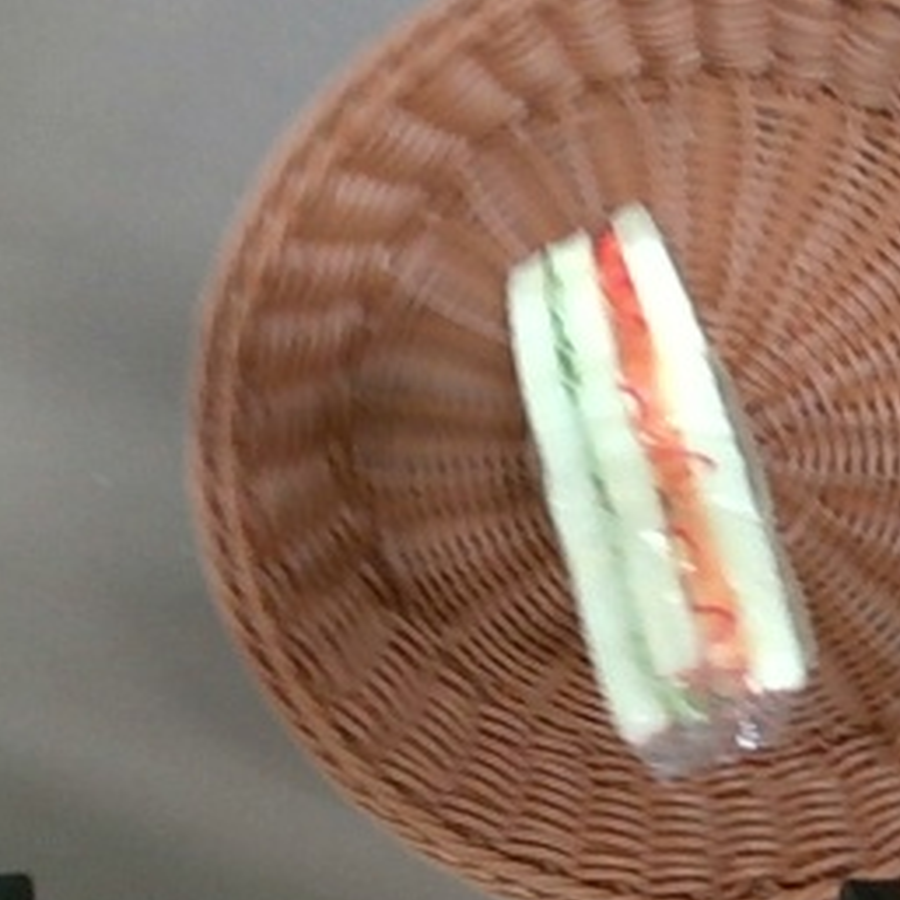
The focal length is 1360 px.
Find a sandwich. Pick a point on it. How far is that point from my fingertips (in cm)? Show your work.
Where the fingertips would meet: pixel (448, 898), depth ≈ 16.3 cm
Sandwich: pixel (653, 499), depth ≈ 33.5 cm
Forward = object depth - fingertip depth = 33.5 - 16.3 = 17.2 cm
Right of the fingertips ≈ 3.8 cm
Down from the fingertips ≈ -4.4 cm
Total distance = √(forward² + right² + down²) = √(17.2² + 3.8² + (-4.4)²) = 18.2 cm
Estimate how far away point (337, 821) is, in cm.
47.3
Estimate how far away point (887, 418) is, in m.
0.410
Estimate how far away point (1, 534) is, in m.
0.457
